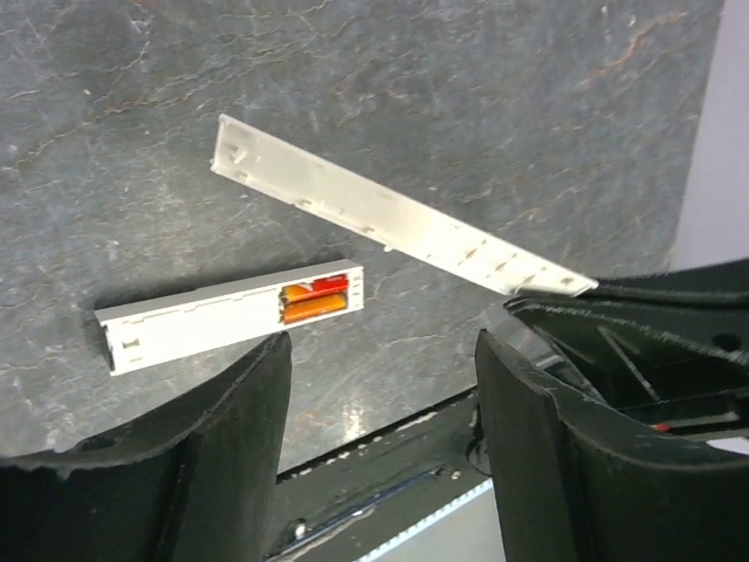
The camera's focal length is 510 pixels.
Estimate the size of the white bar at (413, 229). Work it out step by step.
Actual size ≈ 14.0 cm
Edge pixels: (216, 142), (553, 292)
Apparent size = sqrt((553 - 216)^2 + (292 - 142)^2) = 369 px
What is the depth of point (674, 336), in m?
0.194
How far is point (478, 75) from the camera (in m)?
0.365
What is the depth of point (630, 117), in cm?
50.2
